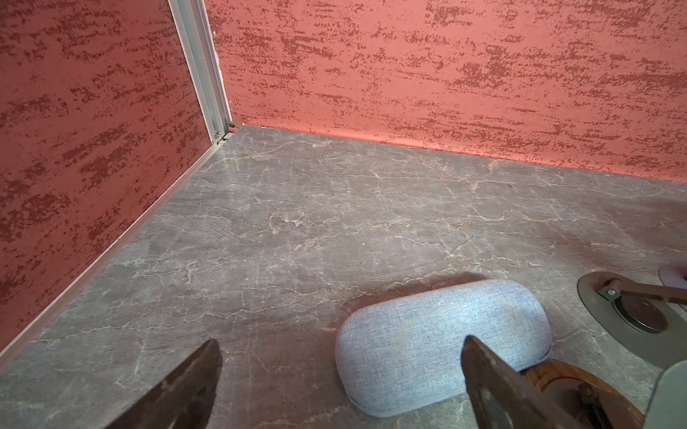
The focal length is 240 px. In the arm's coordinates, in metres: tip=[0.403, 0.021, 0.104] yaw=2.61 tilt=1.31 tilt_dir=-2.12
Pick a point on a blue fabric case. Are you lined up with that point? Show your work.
Blue fabric case: at (399, 341)
Going straight down, the gripper lands at: (330, 414)
Offset right in the image ~ 0.043 m
Offset up in the image ~ 0.029 m
Image right, in the arm's axes = (cos(yaw), sin(yaw)) = (cos(2.61), sin(2.61)) = (-0.862, 0.507)
Image up, in the arm's axes = (-sin(yaw), cos(yaw)) = (-0.507, -0.862)
Move = offset right * image right + offset up * image up = 0.043 * (-0.862, 0.507) + 0.029 * (-0.507, -0.862) = (-0.052, -0.003) m
Target = tip + move = (0.403, 0.021) + (-0.052, -0.003) = (0.351, 0.018) m
Length of the move = sqrt((-0.052)**2 + (-0.003)**2) = 0.052 m
Lined up (within 0.02 m)? 0.052 >= 0.02, so no
